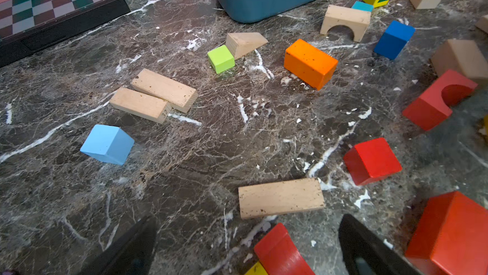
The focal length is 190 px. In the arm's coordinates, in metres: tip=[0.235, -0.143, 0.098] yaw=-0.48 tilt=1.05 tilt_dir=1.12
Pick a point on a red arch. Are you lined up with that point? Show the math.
Red arch: at (281, 257)
Going straight down, the gripper lands at: (252, 235)
Error right in the image ≈ 0.023 m
Error up in the image ≈ -0.015 m
Image right, in the arm's axes = (cos(yaw), sin(yaw)) = (cos(-0.48), sin(-0.48)) = (0.887, -0.462)
Image up, in the arm's axes = (-sin(yaw), cos(yaw)) = (0.462, 0.887)
Move = error right * image right + error up * image up = 0.023 * (0.887, -0.462) + (-0.015) * (0.462, 0.887) = (0.013, -0.024) m
New position = tip + move = (0.235, -0.143) + (0.013, -0.024) = (0.248, -0.167) m
Distance to move = sqrt(0.013^2 + (-0.024)^2) = 0.027 m
Lined up (within 0.02 m)? 0.027 >= 0.02, so no
